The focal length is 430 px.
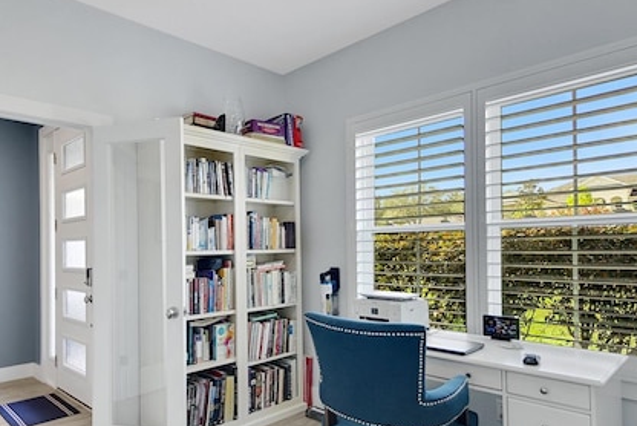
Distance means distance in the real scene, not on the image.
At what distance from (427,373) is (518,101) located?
1550 mm

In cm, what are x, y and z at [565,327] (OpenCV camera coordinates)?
(125, 58, 218)

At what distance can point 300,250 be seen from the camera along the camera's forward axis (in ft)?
11.2

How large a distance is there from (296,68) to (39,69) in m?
1.86

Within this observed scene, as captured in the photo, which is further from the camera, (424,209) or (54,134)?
(54,134)

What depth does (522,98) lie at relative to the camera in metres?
2.45

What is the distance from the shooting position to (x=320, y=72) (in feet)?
11.5

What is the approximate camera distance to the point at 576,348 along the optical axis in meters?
2.12

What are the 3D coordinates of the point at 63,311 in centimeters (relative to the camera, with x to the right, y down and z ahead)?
(-227, 88, 369)

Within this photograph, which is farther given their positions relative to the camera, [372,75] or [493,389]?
[372,75]

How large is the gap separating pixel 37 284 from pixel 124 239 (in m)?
2.30

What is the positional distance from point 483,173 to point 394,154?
25.9 inches

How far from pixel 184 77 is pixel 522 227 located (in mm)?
2461

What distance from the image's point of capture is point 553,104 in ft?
7.61

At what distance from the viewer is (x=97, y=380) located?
2433 mm

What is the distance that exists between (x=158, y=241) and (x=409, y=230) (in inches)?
62.7

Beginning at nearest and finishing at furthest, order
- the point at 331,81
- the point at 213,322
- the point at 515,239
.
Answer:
the point at 515,239
the point at 213,322
the point at 331,81

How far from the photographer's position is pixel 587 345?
6.91ft

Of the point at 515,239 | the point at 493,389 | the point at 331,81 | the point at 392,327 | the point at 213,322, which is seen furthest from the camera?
the point at 331,81

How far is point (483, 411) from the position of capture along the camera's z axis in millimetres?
2430

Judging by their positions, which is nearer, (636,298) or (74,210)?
(636,298)

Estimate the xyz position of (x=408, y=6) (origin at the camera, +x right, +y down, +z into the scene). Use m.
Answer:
(0.55, -1.26, 2.84)

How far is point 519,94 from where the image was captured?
243cm
